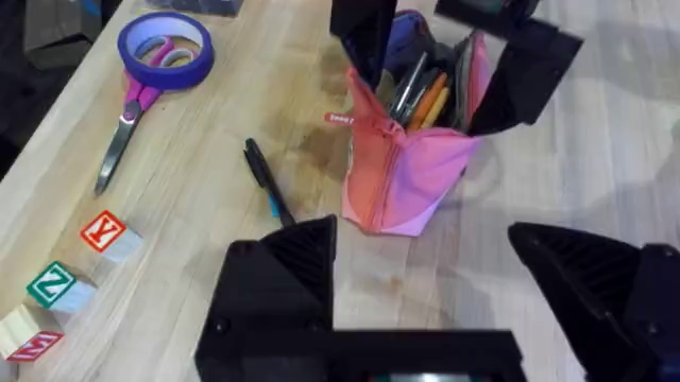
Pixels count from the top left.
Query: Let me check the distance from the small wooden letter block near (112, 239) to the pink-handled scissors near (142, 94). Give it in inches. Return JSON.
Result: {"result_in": 6.9}
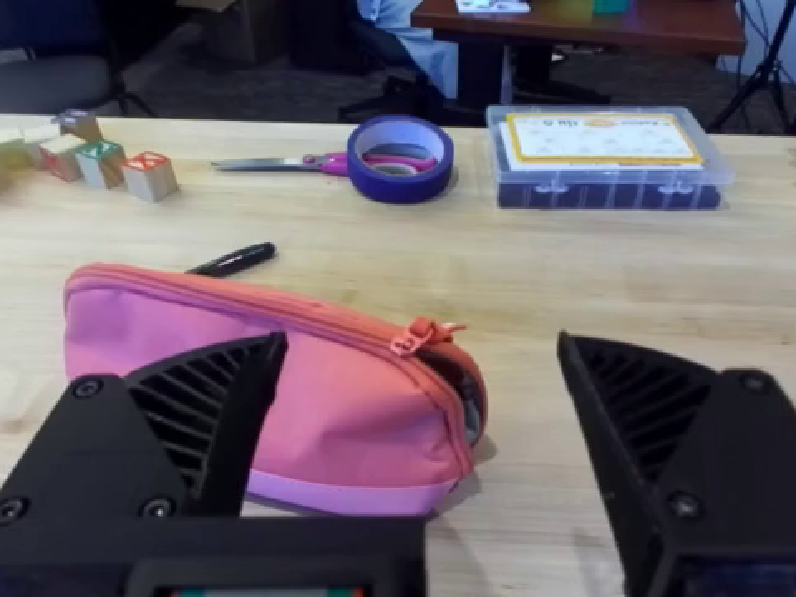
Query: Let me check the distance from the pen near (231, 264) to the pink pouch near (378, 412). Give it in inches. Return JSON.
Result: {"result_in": 9.0}
